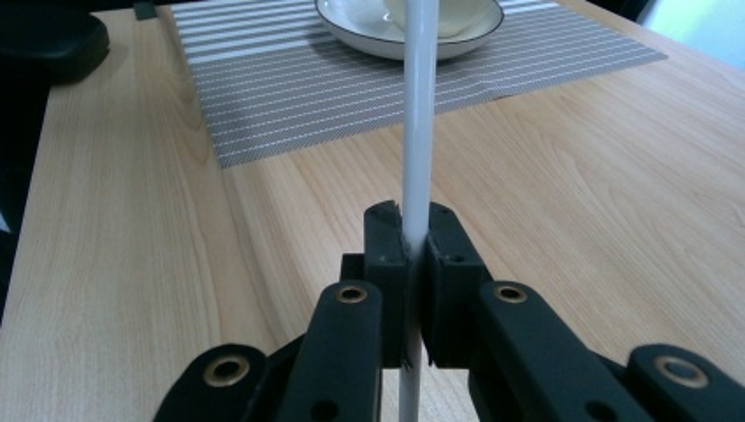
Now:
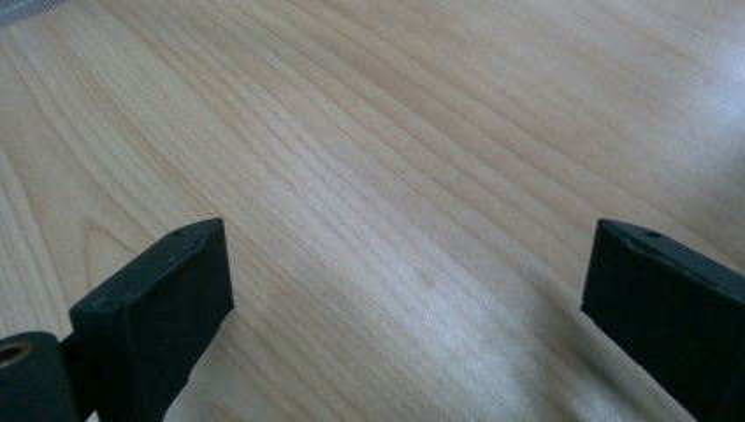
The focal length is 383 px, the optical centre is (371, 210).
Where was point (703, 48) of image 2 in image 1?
out of view
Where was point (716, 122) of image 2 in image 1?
out of view
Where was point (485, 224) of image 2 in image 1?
out of view
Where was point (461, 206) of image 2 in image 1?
out of view
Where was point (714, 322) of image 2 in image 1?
on the gripper
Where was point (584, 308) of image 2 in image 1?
on the gripper
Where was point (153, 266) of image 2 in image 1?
on the gripper
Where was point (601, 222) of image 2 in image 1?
on the gripper
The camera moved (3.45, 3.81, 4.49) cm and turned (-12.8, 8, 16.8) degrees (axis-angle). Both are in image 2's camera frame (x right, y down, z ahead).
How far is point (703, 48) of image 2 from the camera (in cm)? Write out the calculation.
Same point in image 1: out of view, so can't triangulate
Estimated depth ≈ 15.7 cm
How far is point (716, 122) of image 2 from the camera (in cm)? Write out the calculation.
Same point in image 1: out of view, so can't triangulate
Estimated depth ≈ 13.8 cm
